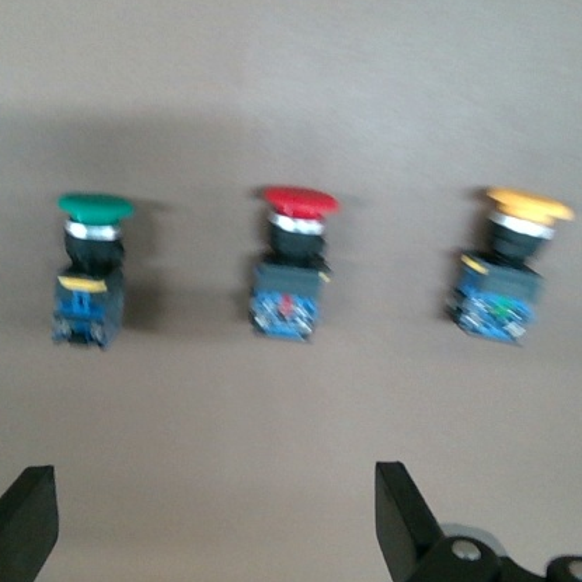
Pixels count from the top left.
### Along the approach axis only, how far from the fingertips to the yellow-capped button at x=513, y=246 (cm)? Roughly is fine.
12

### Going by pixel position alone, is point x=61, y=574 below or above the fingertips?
below

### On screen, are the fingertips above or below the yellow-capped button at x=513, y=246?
below

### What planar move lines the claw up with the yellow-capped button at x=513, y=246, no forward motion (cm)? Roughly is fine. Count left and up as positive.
[-15, 6]

